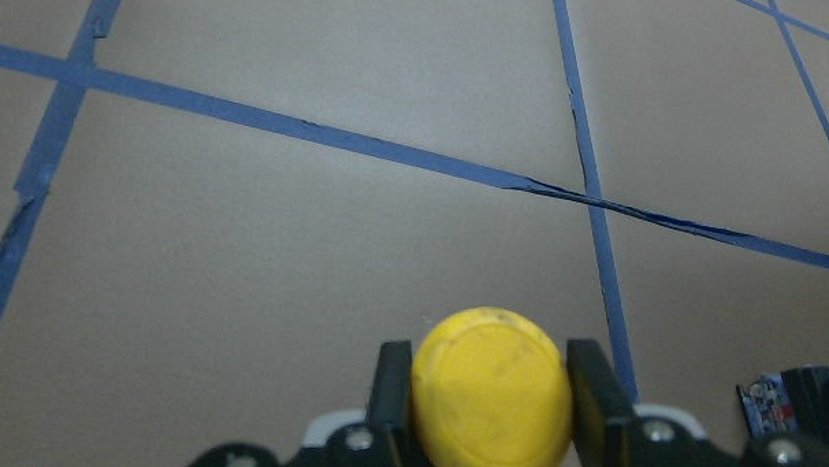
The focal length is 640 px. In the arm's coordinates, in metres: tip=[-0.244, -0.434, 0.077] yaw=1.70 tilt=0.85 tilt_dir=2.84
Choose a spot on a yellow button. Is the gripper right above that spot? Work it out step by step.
Yellow button: at (491, 392)
Spot straight below the gripper: (487, 379)
Offset right in the picture ≈ -0.011 m
Offset up in the picture ≈ -0.011 m
Picture right, in the arm's axes = (cos(yaw), sin(yaw)) = (cos(1.70), sin(1.70)) = (-0.129, 0.992)
Picture up, in the arm's axes = (-sin(yaw), cos(yaw)) = (-0.992, -0.129)
Move = offset right × picture right + offset up × picture up = -0.011 × (-0.129, 0.992) + (-0.011) × (-0.992, -0.129) = (0.012, -0.009) m
Target = tip + move = (-0.244, -0.434) + (0.012, -0.009) = (-0.232, -0.443) m
Distance to move = √(0.012² + (-0.009)²) = 0.015 m
Lined up (within 0.02 m)? 0.015 < 0.02, so yes
